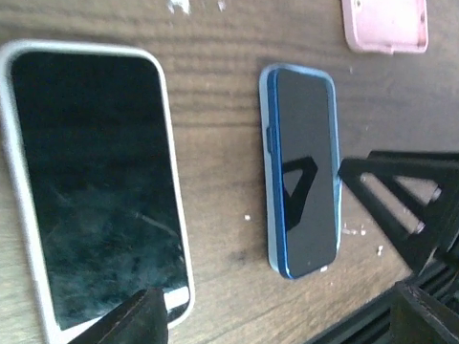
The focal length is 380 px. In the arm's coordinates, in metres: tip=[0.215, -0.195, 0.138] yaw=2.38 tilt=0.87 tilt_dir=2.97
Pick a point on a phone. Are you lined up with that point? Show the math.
Phone: pixel (84, 112)
Going straight down, the gripper lands at: (104, 246)
Error right in the picture: about -0.009 m
Error up in the picture: about 0.065 m
Picture right, in the arm's axes = (cos(yaw), sin(yaw)) = (cos(2.38), sin(2.38)) = (-0.724, 0.690)
Picture up, in the arm's axes = (-sin(yaw), cos(yaw)) = (-0.690, -0.724)
Move = error right * picture right + error up * picture up = -0.009 * (-0.724, 0.690) + 0.065 * (-0.690, -0.724) = (-0.038, -0.053) m
Goal = tip + move = (0.215, -0.195) + (-0.038, -0.053) = (0.177, -0.248) m
Distance to move = sqrt((-0.038)^2 + (-0.053)^2) = 0.065 m
Lined up (within 0.02 m)? 0.065 >= 0.02, so no
